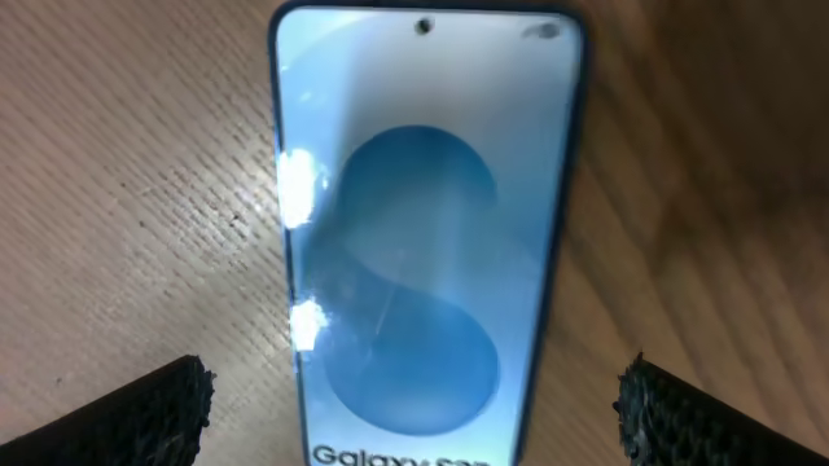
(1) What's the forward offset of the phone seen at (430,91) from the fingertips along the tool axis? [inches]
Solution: 1.4 in
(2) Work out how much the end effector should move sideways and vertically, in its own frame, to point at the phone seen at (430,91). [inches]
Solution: 0.2 in right, 2.3 in up
